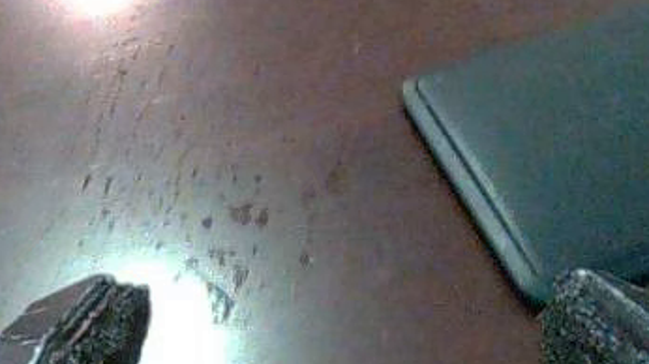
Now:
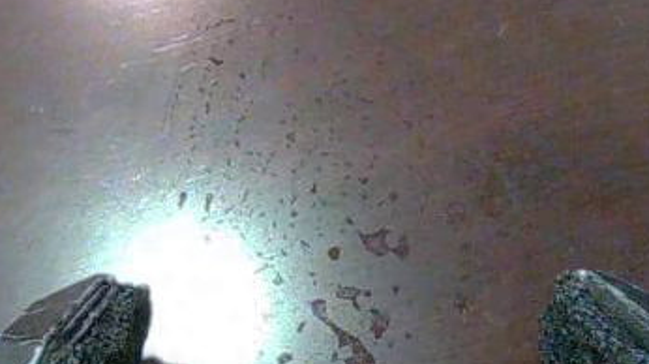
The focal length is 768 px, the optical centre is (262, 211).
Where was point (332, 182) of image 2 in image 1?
[210, 168]
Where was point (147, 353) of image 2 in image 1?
hidden
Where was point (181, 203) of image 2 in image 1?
[85, 185]
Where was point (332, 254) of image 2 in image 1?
[206, 223]
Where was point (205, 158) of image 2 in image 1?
[107, 149]
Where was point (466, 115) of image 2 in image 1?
[323, 115]
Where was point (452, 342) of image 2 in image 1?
[296, 291]
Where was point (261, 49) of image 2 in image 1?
[160, 62]
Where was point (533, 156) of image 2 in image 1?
[374, 148]
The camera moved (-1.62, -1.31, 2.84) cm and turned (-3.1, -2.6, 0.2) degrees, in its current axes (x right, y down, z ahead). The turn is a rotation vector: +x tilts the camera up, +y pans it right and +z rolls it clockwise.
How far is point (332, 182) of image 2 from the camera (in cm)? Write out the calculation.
Same point in image 1: (210, 168)
Lens distortion: small
With the camera's turn undone = (210, 168) rotated by (3.1, 2.6, -0.2) degrees = (245, 126)
Parallax in x = 245 - 332 = -87 px
Pixels from centre = 245 - 262 = -17 px
Depth = (focal length * move right - pixels from centre * move ahead) / parallax = (768 * (-1.62) - (-17) * 2.84) / (-87) = (-1244.16 - (-48.28)) / (-87) = -1195.88 / (-87) = 13.7 cm
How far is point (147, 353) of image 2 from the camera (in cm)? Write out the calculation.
Same point in image 1: hidden, so can't triangulate
Depth ≈ 12.6 cm
